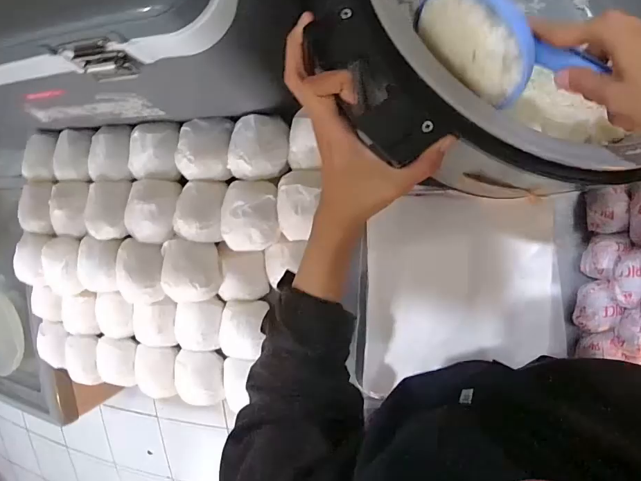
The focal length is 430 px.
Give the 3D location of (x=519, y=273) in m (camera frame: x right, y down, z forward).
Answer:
(0.263, 0.051, 0.532)

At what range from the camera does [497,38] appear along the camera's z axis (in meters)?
0.223

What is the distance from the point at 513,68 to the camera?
23.5cm

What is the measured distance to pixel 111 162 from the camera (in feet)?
1.752

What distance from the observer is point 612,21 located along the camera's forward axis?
183 mm

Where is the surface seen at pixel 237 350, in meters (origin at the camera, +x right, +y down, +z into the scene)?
(-0.117, 0.153, 0.569)

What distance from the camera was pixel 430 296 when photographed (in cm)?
55.8

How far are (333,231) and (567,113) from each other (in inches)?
10.86

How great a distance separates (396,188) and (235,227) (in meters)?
0.259

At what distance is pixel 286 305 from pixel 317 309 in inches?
1.22

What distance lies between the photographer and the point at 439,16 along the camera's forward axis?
0.245 metres

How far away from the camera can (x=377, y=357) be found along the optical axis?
0.571m

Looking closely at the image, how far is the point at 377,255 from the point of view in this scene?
0.567 meters

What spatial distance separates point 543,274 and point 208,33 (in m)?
0.494

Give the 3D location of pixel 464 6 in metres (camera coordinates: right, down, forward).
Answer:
(0.087, -0.145, 0.225)

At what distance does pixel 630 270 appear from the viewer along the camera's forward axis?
0.452 meters
